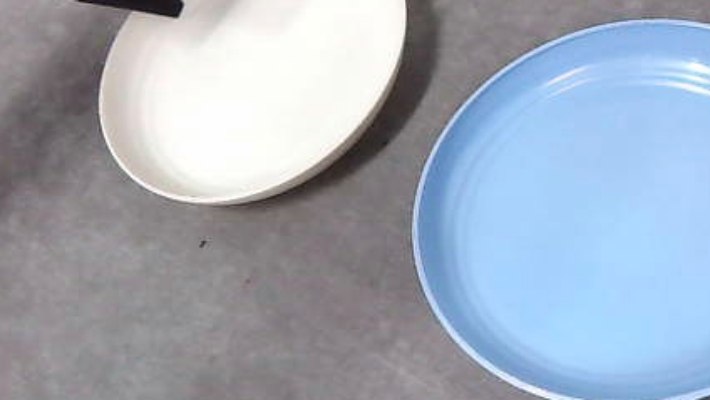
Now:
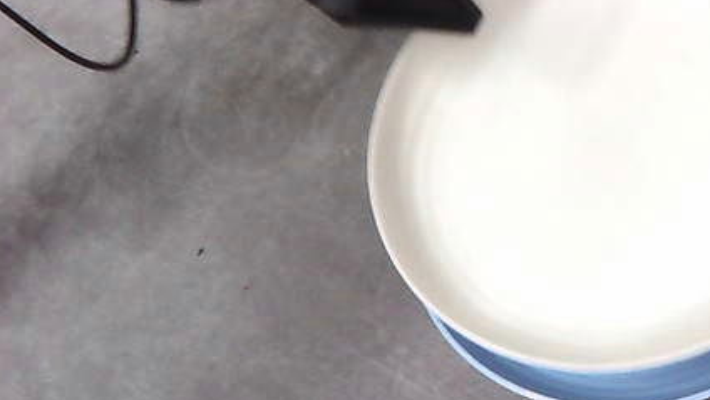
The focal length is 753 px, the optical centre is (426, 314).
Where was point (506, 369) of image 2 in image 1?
[509, 364]
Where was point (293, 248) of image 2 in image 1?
[296, 241]
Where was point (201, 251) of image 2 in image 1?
[204, 243]
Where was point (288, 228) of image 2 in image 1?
[291, 221]
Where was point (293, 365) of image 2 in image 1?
[295, 358]
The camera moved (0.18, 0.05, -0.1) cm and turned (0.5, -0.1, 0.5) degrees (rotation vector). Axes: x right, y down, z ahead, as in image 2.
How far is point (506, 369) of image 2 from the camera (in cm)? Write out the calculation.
Match in image 1: (509, 364)
Lens distortion: small
Without the rotation = (509, 364) rotated by (-0.5, 0.1, -0.5) degrees = (511, 370)
Parallax in x = 511 − 506 = 5 px, too small to triangulate
Depth ≈ 34.2 cm
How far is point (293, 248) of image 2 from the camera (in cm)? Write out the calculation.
Match in image 1: (296, 241)
Lens distortion: small
Without the rotation = (296, 241) rotated by (-0.5, 0.1, -0.5) degrees = (297, 249)
Parallax in x = 297 − 293 = 4 px, too small to triangulate
Depth ≈ 42.2 cm
